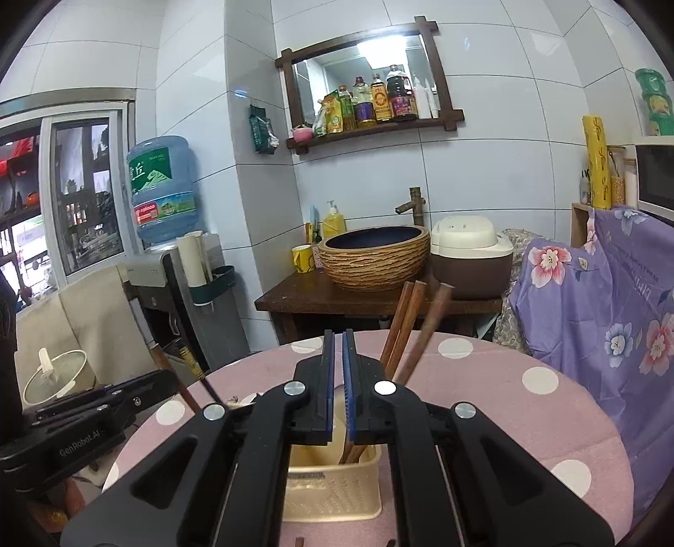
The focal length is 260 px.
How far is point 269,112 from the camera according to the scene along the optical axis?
96.1cm

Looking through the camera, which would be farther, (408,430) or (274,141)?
(274,141)

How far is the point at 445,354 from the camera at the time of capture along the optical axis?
450 millimetres

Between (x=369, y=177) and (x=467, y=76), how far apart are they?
25.83 inches

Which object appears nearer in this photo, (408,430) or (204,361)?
(408,430)

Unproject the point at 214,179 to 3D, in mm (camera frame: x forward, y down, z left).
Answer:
(851, -347, 461)

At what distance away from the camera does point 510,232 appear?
0.832 m

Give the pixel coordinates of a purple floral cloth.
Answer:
(611, 303)

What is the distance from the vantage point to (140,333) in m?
0.846

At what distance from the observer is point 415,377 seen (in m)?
0.408

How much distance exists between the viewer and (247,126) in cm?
84.1

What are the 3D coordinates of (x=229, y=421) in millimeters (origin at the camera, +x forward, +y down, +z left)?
(66, 47, 34)

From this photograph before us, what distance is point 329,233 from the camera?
1124mm

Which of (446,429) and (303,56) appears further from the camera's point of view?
(303,56)

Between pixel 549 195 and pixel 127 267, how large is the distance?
5.829 feet

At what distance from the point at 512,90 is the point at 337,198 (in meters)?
0.966

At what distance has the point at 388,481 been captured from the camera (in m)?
0.231

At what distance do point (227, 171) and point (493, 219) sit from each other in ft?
3.499
